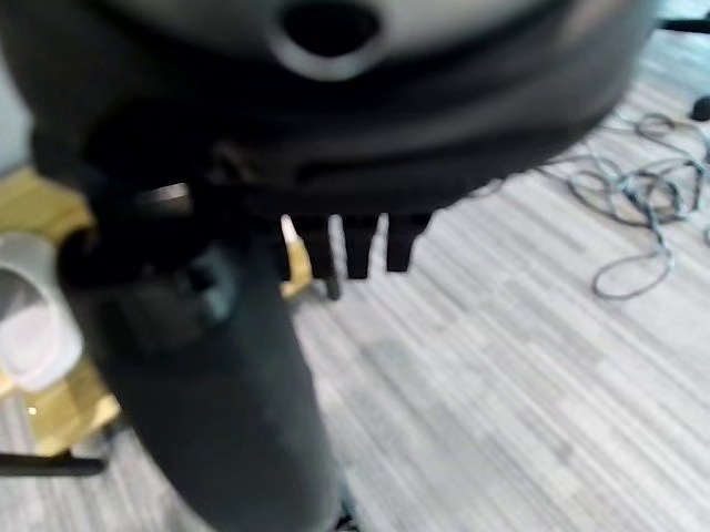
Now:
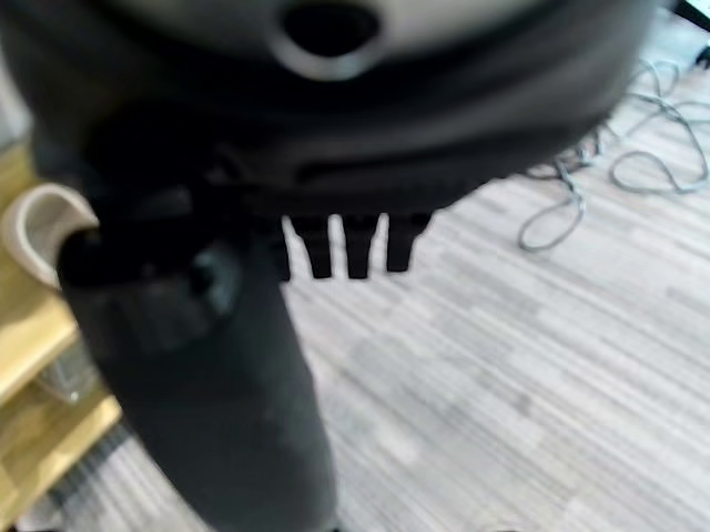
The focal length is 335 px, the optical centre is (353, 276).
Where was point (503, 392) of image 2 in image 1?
[545, 435]
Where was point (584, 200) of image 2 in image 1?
[672, 256]
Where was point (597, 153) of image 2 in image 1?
[695, 208]
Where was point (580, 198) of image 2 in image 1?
[669, 254]
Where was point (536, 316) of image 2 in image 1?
[595, 366]
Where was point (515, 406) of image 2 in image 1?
[555, 452]
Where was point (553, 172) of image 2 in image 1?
[642, 219]
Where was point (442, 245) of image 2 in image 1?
[509, 272]
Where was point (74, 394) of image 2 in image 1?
hidden
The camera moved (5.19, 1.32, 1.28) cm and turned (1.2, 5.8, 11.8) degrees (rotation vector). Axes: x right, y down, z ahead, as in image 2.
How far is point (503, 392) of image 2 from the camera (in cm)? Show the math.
Same point in image 1: (545, 435)
Lens distortion: small
Without the rotation = (545, 435) rotated by (-1.2, -5.8, -11.8) degrees = (531, 397)
Disparity in x = 531 − 503 = 28 px
Pixels from centre = 531 − 353 = 178 px
Depth = (focal length × move right − pixels from centre × move ahead) / disparity = (335 × 5.19 − 178 × 1.28) / 28 = (1738.65 − 227.84) / 28 = 1510.81 / 28 = 54.0 cm
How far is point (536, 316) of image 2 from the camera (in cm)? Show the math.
Same point in image 1: (595, 366)
Lens distortion: small
Without the rotation = (595, 366) rotated by (-1.2, -5.8, -11.8) degrees = (561, 322)
Disparity in x = 561 − 536 = 25 px
Pixels from centre = 561 − 353 = 208 px
Depth = (focal length × move right − pixels from centre × move ahead) / disparity = (335 × 5.19 − 208 × 1.28) / 25 = (1738.65 − 266.24) / 25 = 1472.41 / 25 = 58.9 cm
